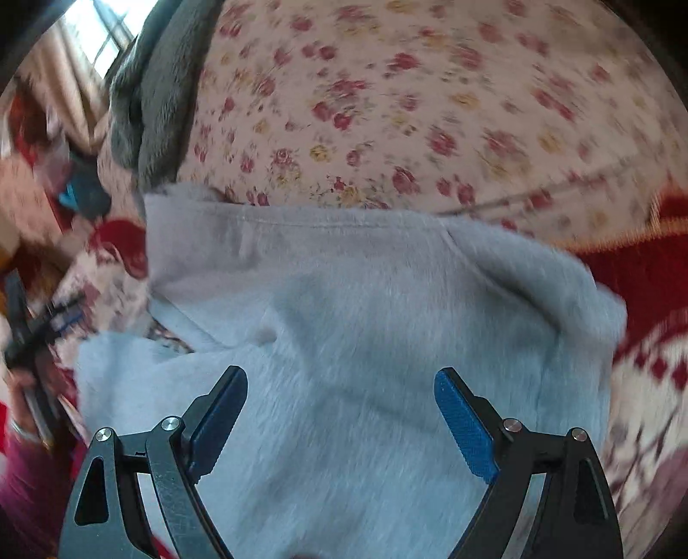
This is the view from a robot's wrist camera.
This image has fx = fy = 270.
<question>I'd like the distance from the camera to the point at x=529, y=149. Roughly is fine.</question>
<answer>About 0.19 m from the camera.</answer>
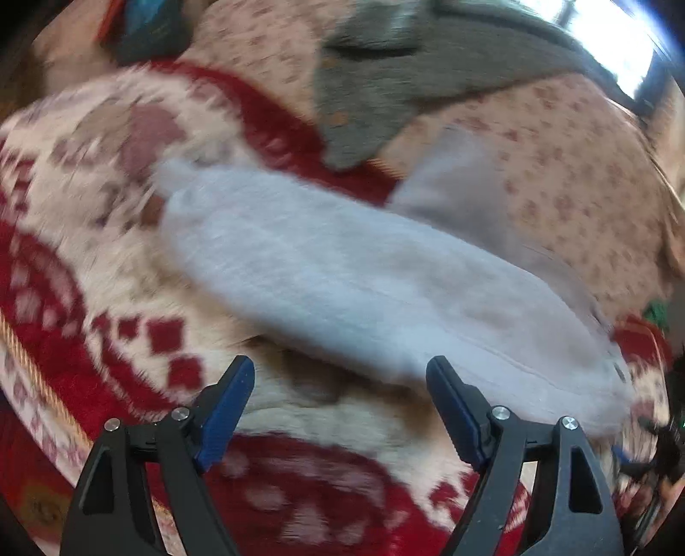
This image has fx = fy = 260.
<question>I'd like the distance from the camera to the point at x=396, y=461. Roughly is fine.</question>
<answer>About 0.14 m from the camera.</answer>
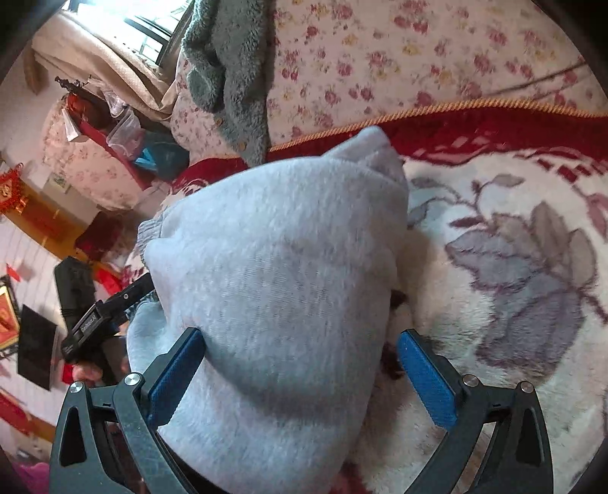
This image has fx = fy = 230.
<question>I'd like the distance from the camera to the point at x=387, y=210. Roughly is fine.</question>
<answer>About 0.13 m from the camera.</answer>
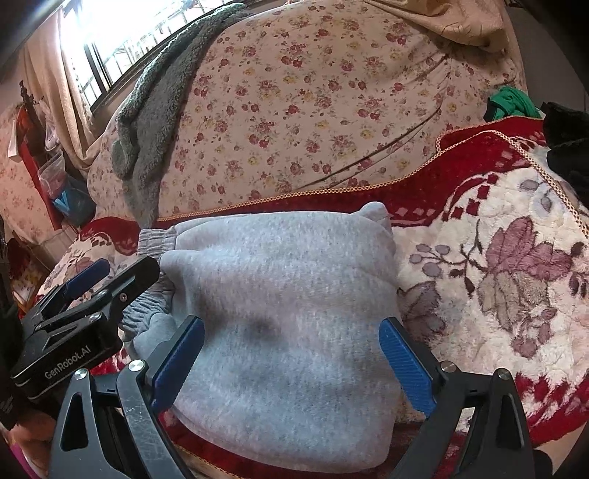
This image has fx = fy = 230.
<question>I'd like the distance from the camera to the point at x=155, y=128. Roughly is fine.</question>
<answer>About 0.50 m from the camera.</answer>
